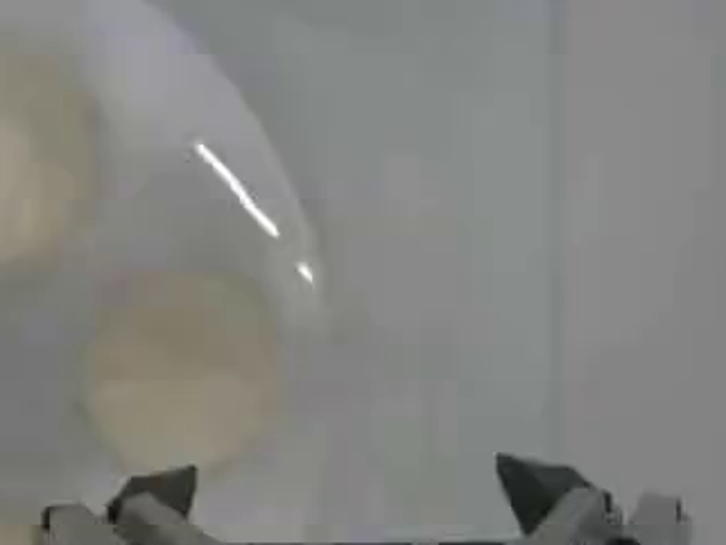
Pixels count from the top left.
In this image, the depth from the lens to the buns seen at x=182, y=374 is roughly 11.9 inches.
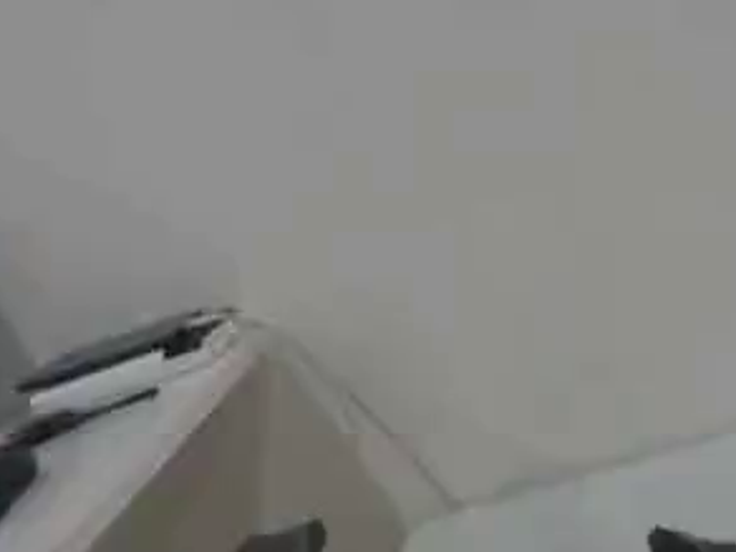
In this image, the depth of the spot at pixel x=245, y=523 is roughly 30.0 inches.
